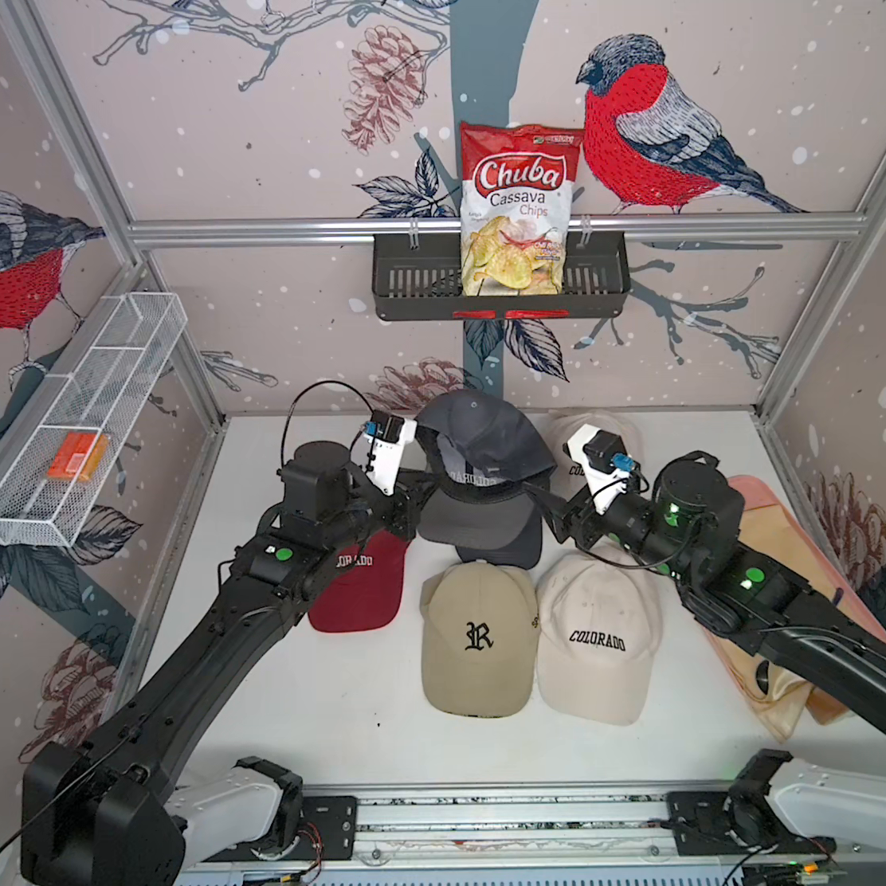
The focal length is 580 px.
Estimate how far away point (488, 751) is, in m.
0.81
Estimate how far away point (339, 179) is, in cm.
91.6
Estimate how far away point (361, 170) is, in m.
0.91
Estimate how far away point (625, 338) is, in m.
1.18
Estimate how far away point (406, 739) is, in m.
0.83
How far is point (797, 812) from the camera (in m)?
0.61
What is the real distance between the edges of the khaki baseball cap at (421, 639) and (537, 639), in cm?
17.8
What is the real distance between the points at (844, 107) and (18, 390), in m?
1.21
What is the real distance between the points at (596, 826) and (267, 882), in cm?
42.2
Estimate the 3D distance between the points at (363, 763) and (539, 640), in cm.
31.1
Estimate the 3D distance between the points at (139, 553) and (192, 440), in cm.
29.9
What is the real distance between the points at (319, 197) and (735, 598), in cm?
83.1
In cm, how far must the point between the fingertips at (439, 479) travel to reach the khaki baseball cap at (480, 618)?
24.4
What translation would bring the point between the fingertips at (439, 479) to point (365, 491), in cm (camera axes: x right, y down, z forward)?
-8.2, 1.1, -9.0
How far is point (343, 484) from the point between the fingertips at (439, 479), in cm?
18.9
